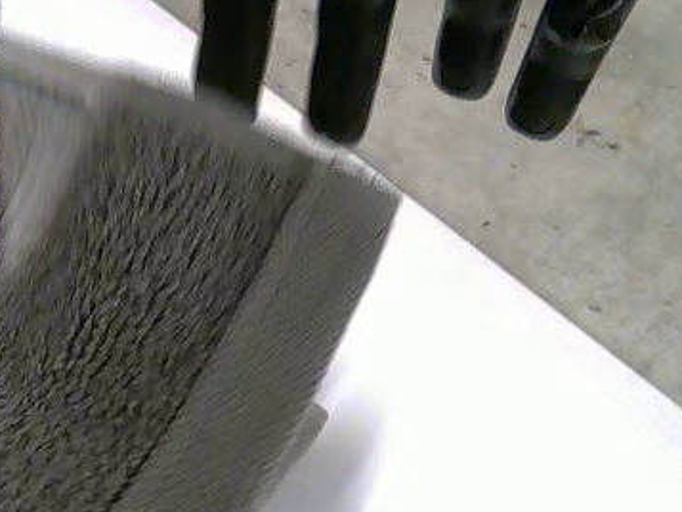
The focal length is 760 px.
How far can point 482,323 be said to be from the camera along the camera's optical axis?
0.439 metres

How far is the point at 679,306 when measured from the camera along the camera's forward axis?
1.782 feet

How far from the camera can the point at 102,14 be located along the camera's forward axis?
0.474m

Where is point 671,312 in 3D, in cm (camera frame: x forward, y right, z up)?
(54.5, 22.4, -3.9)

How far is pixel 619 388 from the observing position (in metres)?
0.497

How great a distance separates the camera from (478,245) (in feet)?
1.874

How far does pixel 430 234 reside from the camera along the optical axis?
1.690 feet

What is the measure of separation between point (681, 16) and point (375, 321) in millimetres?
311

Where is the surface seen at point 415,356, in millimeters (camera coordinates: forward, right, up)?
(346, 33, -46)

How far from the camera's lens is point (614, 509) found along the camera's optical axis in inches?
13.64

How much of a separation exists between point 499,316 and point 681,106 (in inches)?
7.38

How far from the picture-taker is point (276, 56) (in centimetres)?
58.3

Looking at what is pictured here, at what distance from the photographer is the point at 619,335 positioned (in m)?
0.557

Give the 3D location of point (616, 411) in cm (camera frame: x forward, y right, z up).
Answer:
(45.6, 15.8, -9.1)

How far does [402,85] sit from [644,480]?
311 mm

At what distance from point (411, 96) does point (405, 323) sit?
0.245 m
